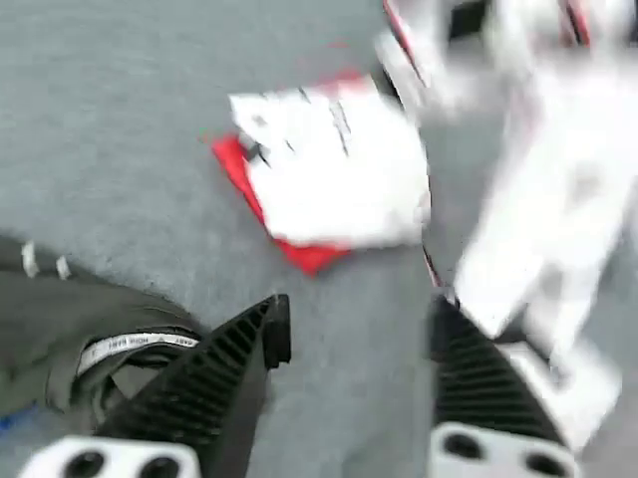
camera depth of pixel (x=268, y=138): 417 mm
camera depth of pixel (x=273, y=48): 531 mm
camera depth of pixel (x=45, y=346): 321 mm
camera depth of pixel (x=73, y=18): 466 mm
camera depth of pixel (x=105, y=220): 388 mm
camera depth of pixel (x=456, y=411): 85 mm
